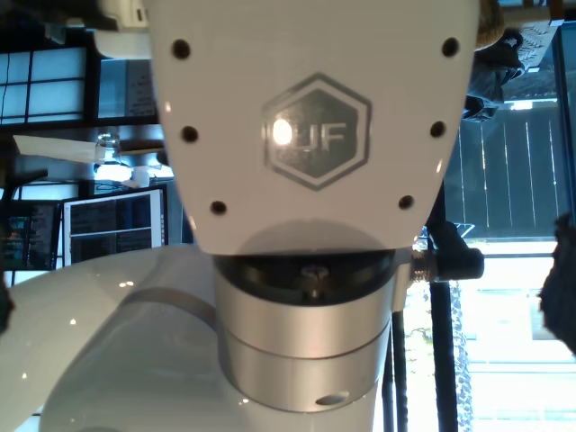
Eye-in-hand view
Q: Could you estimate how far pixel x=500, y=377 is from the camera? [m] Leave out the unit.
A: 2.40
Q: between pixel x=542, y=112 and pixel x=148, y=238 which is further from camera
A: pixel x=542, y=112
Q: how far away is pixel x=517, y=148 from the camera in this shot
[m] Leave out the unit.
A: 2.53
